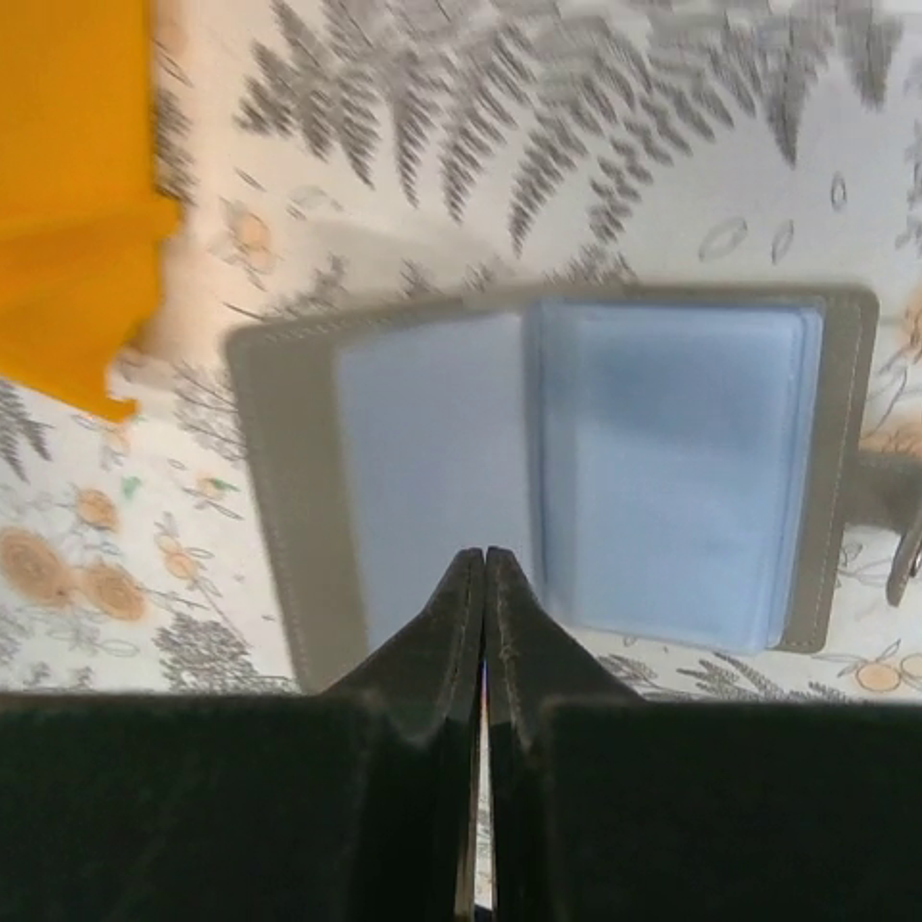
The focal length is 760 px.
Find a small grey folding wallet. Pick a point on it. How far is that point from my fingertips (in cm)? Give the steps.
Where the fingertips would meet: at (485, 569), depth ≈ 14.9 cm
Small grey folding wallet: at (652, 440), depth ≈ 19.6 cm
Forward = object depth - fingertip depth = 19.6 - 14.9 = 4.7 cm
Right of the fingertips ≈ 4.3 cm
Down from the fingertips ≈ -2.7 cm
Distance = sqrt(forward^2 + right^2 + down^2) = sqrt(4.7^2 + 4.3^2 + (-2.7)^2) = 6.9 cm
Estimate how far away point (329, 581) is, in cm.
25.7
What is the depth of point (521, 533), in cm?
21.7
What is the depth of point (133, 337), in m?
0.243
